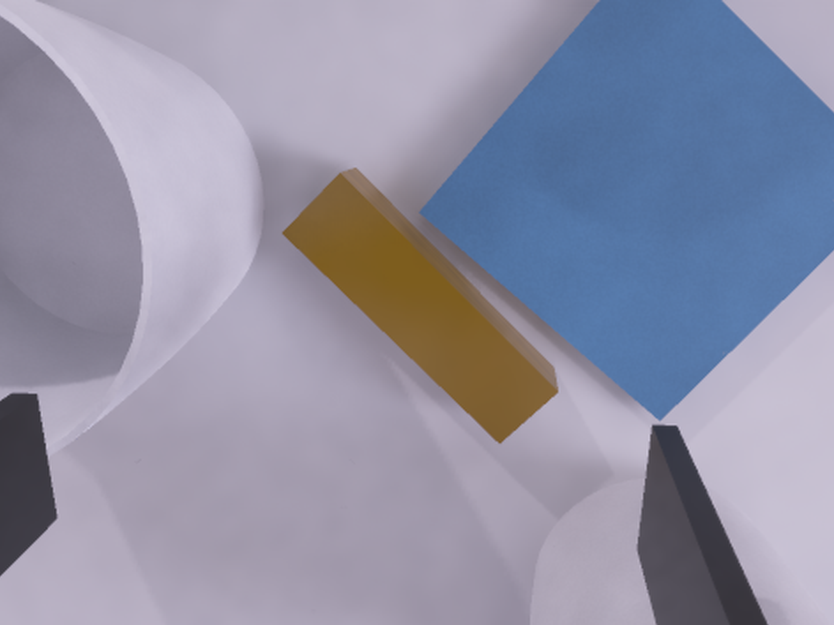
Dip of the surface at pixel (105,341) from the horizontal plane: 82°
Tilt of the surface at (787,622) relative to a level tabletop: 89°
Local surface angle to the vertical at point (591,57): 90°
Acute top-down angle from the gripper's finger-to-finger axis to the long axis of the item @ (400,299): 43°
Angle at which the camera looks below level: 74°
